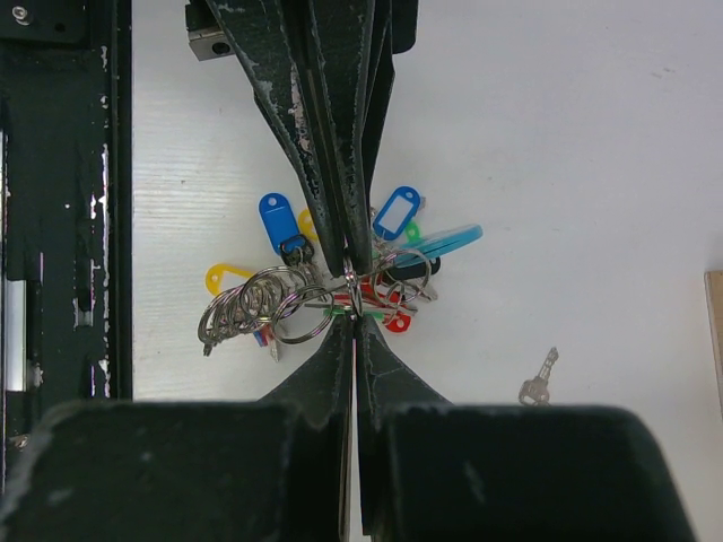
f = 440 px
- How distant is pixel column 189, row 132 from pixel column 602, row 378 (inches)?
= 14.7
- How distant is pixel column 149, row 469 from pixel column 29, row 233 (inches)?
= 12.6
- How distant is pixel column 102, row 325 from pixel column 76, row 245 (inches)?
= 2.2
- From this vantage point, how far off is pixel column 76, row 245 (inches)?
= 11.2
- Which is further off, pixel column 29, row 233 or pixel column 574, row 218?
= pixel column 574, row 218
